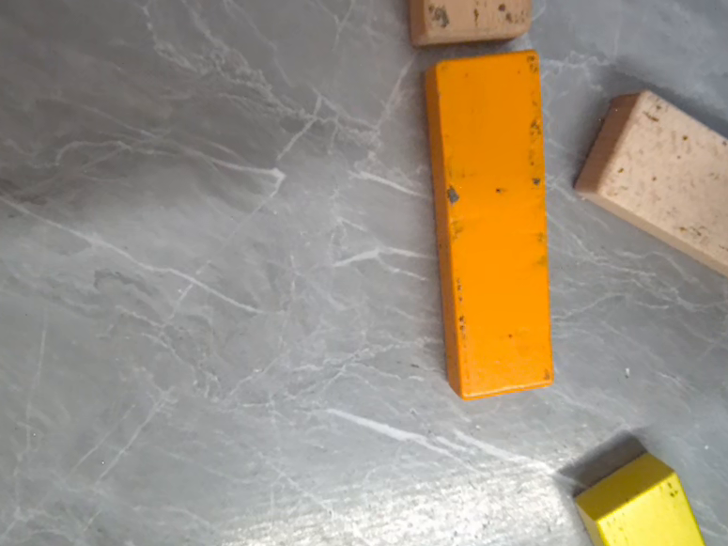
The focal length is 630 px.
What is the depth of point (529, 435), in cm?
20.1
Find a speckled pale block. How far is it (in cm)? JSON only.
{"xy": [668, 174], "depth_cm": 17.6}
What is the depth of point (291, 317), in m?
0.182
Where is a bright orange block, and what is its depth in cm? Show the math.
Location: (480, 92)
Edges: (437, 229), (545, 222)
Span in the image = sqrt((545 - 437)^2 + (229 - 222)^2) = 108 px
Physical span: about 3.0 cm
Depth = focal length * physical span / span in the image = 630 * 3.0 / 108 = 17.5 cm
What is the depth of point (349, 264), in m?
0.182
